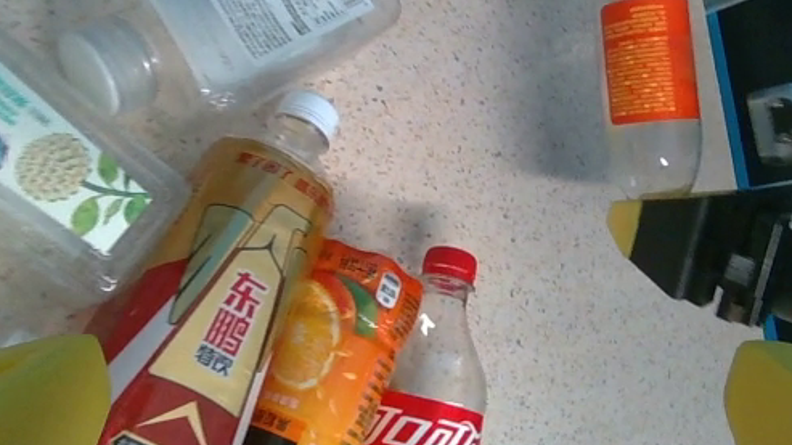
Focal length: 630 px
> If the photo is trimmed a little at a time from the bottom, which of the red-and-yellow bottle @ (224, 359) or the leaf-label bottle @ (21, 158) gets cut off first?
the red-and-yellow bottle
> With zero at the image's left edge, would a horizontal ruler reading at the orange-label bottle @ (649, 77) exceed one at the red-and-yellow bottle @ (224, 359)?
yes
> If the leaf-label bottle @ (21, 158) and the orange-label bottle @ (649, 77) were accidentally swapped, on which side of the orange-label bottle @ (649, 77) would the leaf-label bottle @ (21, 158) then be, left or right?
right
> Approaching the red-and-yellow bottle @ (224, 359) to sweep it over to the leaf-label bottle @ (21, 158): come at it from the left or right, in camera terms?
right
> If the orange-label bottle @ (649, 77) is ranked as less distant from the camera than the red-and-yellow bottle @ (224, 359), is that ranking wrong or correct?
wrong
